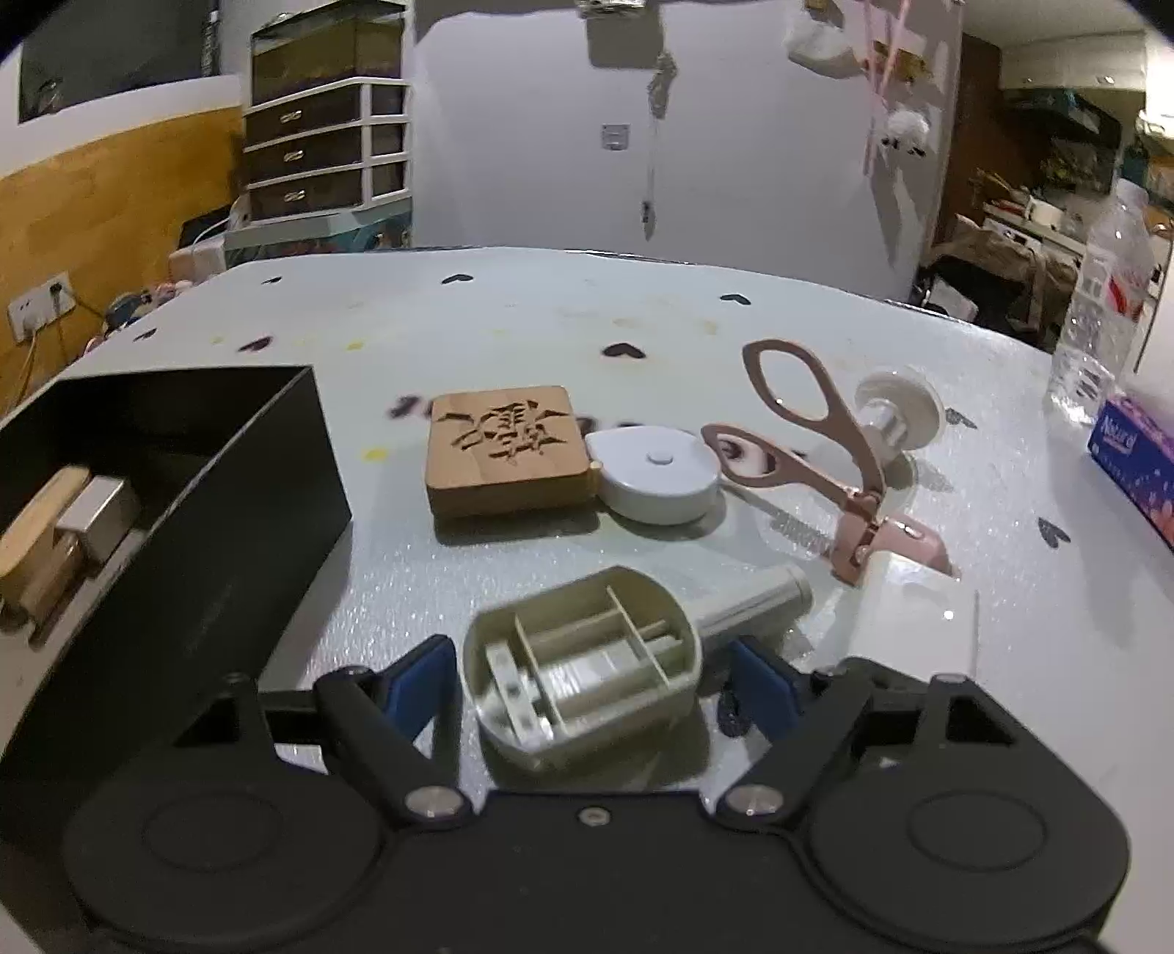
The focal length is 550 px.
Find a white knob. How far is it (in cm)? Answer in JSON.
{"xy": [899, 412], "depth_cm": 23.6}
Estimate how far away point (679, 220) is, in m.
0.988
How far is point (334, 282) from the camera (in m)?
0.472
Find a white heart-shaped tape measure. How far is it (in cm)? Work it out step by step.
Position in the image: (657, 478)
Edge pixels: (599, 480), (719, 470)
Size in pixels = √((719 - 599)² + (480 - 470)²) = 120 px
Physical size ≈ 4.9 cm
Depth = focal length × physical size / size in pixels = 550 × 4.9 / 120 = 22.5 cm
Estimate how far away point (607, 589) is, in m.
0.154
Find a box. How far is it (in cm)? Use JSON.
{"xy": [243, 500], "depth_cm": 13.5}
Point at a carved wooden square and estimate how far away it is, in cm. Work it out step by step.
Position in the image: (507, 448)
Edge pixels: (425, 460), (585, 442)
Size in pixels = √((585 - 425)² + (460 - 442)²) = 161 px
Physical size ≈ 6.4 cm
Depth = focal length × physical size / size in pixels = 550 × 6.4 / 161 = 21.9 cm
